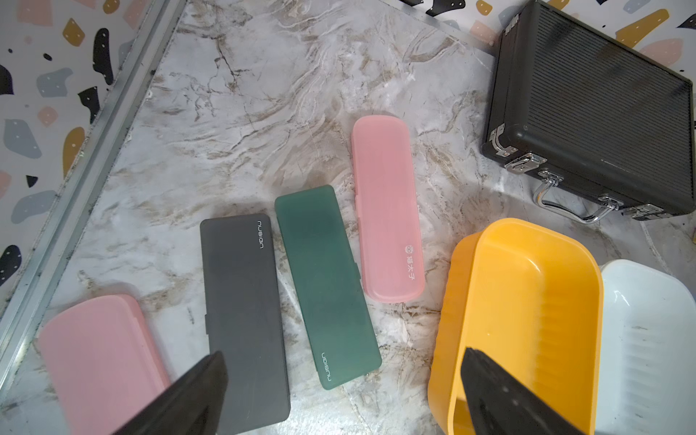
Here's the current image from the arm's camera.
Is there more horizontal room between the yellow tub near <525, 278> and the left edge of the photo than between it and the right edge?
yes
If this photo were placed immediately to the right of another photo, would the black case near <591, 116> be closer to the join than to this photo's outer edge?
no
